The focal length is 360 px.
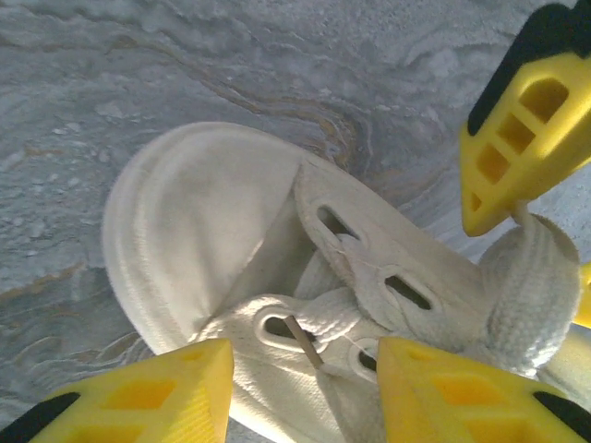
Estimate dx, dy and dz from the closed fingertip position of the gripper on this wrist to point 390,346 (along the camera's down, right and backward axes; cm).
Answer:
(-0.7, 1.9, 1.0)

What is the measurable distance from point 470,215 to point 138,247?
0.352 ft

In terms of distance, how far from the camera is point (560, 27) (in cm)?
8.6

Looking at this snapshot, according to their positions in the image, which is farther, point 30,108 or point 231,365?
point 30,108

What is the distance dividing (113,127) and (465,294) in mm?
154

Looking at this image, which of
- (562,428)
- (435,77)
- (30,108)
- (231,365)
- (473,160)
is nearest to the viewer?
(562,428)

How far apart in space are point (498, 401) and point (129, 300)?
102 millimetres

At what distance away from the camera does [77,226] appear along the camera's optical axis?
0.474ft

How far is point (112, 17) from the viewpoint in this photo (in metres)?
0.165

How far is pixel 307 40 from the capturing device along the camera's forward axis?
0.192m

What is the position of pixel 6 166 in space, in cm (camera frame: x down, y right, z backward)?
(-2.2, -11.6, -14.1)

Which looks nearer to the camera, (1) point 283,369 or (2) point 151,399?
(2) point 151,399

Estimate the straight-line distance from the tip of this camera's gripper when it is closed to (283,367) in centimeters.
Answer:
2.2

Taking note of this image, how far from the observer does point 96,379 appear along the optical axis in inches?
2.73

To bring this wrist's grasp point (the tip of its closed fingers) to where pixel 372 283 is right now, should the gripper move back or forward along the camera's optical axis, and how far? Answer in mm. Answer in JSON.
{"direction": "forward", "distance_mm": 17}

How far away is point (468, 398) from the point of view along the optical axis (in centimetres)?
7.2

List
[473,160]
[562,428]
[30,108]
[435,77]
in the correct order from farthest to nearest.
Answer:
[435,77] → [30,108] → [473,160] → [562,428]

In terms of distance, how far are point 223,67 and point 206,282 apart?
0.380ft

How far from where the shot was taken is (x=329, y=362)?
11.0 cm

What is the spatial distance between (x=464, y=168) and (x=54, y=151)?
158 millimetres

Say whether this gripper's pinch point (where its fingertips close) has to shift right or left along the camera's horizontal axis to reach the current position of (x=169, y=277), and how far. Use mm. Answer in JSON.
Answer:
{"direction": "left", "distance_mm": 39}

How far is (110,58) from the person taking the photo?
161 millimetres

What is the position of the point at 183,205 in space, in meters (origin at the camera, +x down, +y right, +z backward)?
(-0.005, -0.035, -0.107)

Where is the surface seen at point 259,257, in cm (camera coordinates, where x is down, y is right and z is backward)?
(1.1, -1.3, -11.2)

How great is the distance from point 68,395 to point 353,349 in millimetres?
73

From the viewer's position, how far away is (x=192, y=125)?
0.396 feet

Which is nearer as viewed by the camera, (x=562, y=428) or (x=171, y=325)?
(x=562, y=428)
